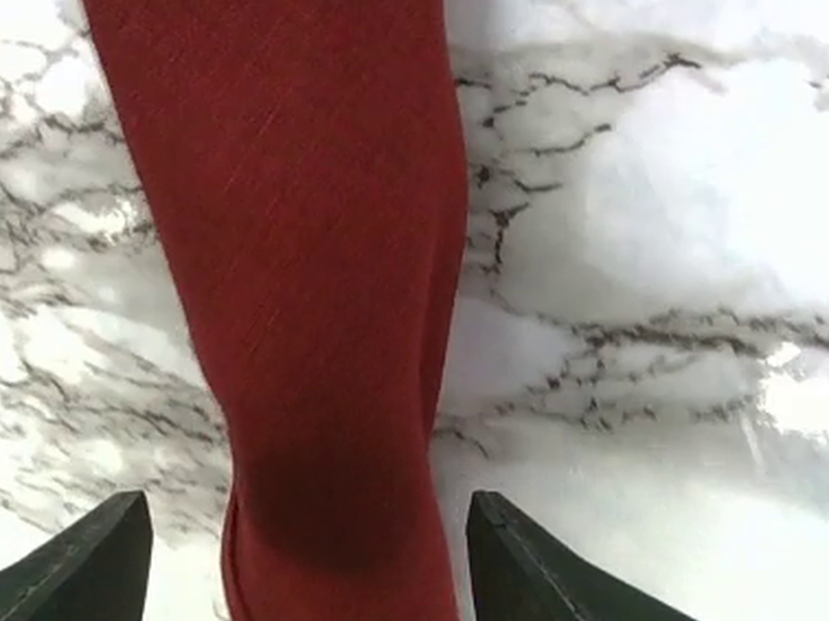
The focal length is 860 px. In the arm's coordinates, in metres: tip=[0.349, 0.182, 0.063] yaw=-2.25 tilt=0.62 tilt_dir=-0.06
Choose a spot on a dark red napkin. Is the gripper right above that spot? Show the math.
Dark red napkin: at (264, 1)
Going straight down, the gripper lands at: (314, 504)
Offset right in the image ≈ -0.007 m
Offset up in the image ≈ 0.080 m
Image right, in the arm's axes = (cos(yaw), sin(yaw)) = (cos(-2.25), sin(-2.25)) = (-0.628, -0.778)
Image up, in the arm's axes = (-sin(yaw), cos(yaw)) = (0.778, -0.628)
Move = offset right × image right + offset up × image up = -0.007 × (-0.628, -0.778) + 0.080 × (0.778, -0.628) = (0.067, -0.045) m
Goal = tip + move = (0.349, 0.182) + (0.067, -0.045) = (0.416, 0.137) m
Distance to move = √(0.067² + (-0.045)²) = 0.081 m
Lined up (within 0.02 m)? 0.081 ≥ 0.02, so no
